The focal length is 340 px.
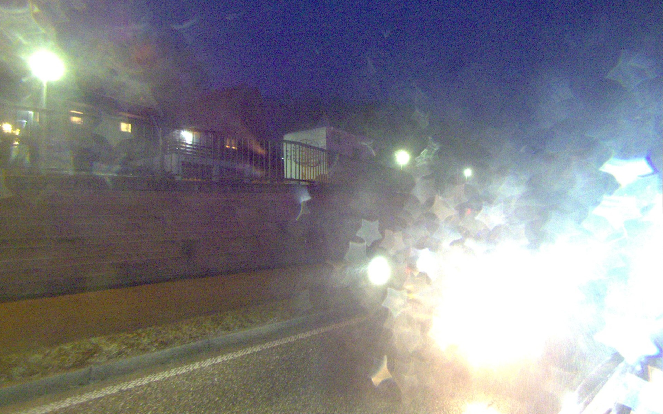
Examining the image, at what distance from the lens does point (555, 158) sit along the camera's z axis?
24.7 metres

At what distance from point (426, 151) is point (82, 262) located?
214 feet

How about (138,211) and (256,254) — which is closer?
(138,211)

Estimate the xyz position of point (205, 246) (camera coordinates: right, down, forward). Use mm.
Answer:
(-2359, 817, 6630)

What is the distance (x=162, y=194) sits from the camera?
20.3 feet

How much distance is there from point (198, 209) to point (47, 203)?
7.36ft

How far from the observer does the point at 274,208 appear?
25.0 ft

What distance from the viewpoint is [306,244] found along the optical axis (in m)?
8.19

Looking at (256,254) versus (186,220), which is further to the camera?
(256,254)

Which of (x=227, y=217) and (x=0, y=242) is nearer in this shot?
(x=0, y=242)

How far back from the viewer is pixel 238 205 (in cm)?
707

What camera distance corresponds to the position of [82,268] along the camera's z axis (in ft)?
17.7

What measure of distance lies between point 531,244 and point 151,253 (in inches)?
227

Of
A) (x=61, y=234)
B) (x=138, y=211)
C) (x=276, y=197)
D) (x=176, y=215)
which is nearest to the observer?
(x=61, y=234)

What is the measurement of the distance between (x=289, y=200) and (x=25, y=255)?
465cm

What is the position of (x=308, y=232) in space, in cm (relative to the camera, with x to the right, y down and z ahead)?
(-44, 69, 827)

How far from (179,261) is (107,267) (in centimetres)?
113

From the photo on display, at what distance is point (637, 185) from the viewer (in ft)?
171

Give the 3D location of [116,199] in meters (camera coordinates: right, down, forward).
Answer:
(-3.52, -0.05, 5.72)

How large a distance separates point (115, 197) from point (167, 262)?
138 cm

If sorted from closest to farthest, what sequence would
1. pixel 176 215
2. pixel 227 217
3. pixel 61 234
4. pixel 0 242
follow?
pixel 0 242
pixel 61 234
pixel 176 215
pixel 227 217

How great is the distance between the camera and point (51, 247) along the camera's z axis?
5168 mm

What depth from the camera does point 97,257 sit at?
18.2ft
